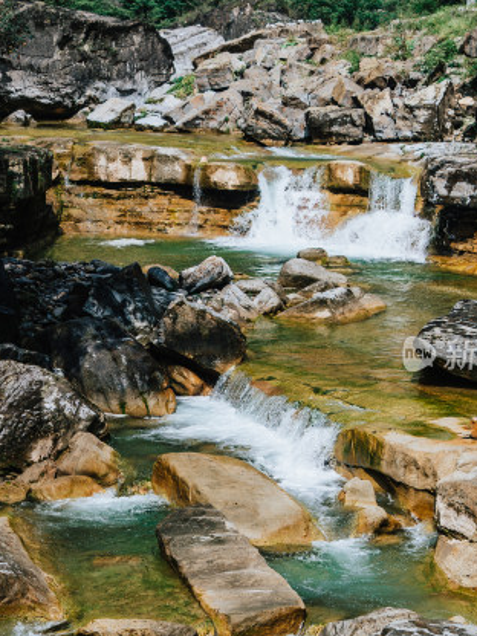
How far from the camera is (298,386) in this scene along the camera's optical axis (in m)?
9.71

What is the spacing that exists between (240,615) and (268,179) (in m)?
12.5

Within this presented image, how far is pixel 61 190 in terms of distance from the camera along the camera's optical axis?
18.5 m

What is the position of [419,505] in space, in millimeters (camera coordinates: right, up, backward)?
(1371, -1420, -7677)

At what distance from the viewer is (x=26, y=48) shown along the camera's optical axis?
83.6 feet

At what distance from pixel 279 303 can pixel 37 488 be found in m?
5.32

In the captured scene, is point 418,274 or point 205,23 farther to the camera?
point 205,23

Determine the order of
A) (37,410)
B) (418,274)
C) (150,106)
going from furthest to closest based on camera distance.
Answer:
(150,106)
(418,274)
(37,410)

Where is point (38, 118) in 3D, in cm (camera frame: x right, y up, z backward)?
(-495, 494, -2518)

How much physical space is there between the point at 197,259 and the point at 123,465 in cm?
746

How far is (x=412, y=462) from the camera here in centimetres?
772

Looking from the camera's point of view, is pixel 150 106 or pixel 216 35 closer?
pixel 150 106

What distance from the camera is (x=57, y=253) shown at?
16110 mm

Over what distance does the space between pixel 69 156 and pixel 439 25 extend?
1137 cm

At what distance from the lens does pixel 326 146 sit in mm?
21419

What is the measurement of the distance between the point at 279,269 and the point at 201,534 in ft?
27.2

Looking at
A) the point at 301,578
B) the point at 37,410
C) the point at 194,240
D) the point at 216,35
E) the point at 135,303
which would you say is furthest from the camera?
the point at 216,35

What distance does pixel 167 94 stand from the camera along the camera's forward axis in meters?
26.4

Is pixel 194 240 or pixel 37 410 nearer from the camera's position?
pixel 37 410

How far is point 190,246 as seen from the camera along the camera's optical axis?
16.8m

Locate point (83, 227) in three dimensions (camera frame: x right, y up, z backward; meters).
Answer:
(-2.81, 1.64, -18.35)

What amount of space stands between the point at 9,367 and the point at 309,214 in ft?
30.4

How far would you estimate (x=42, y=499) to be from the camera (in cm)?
804
